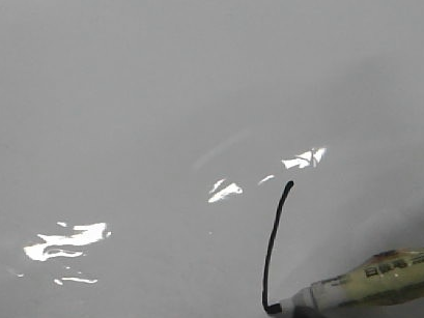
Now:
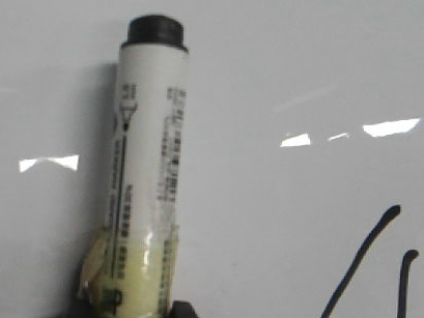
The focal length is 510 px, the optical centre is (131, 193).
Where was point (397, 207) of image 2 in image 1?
[290, 181]
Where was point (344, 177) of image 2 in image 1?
[257, 170]
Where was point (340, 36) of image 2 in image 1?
[234, 95]
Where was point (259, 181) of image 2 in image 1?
[213, 181]
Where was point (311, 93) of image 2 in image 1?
[227, 128]
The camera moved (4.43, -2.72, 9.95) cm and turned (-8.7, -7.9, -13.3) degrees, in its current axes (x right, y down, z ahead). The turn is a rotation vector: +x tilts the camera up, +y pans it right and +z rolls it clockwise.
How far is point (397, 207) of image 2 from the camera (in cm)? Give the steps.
Same point in image 1: (290, 181)
Lens distortion: small
Corrected for the turn = (290, 181) rotated by (8.7, 7.9, 13.3) degrees = (380, 149)
Disparity in y = 149 − 207 = -58 px
Pixels from centre = 149 − 193 = -44 px
Depth = (focal length × move down − pixels from centre × move ahead) ÷ disparity = (510 × (-2.72) − (-44) × 9.95) ÷ (-58) = (-1387.2 − (-437.8)) ÷ (-58) = -949.4 ÷ (-58) = 16.4 cm
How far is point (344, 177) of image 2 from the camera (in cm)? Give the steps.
Same point in image 1: (257, 170)
Lens distortion: small
Corrected for the turn = (257, 170) rotated by (8.7, 7.9, 13.3) degrees = (348, 129)
Disparity in y = 129 − 177 = -48 px
Pixels from centre = 129 − 193 = -64 px
Depth = (focal length × move down − pixels from centre × move ahead) ÷ disparity = (510 × (-2.72) − (-64) × 9.95) ÷ (-48) = (-1387.2 − (-636.8)) ÷ (-48) = -750.4 ÷ (-48) = 15.6 cm
